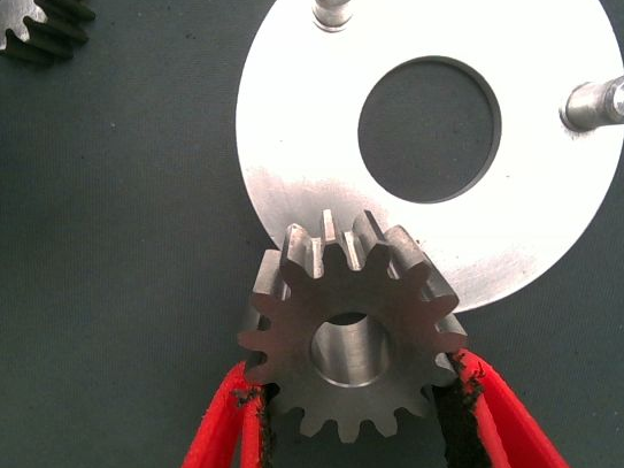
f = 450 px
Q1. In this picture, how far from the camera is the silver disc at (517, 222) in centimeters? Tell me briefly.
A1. I'd say 15.9 cm.

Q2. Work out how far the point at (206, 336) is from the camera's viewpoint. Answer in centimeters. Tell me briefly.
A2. Its depth is about 17.4 cm.

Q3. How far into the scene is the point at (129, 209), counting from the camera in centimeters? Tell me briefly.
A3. Roughly 16.7 cm from the viewpoint.

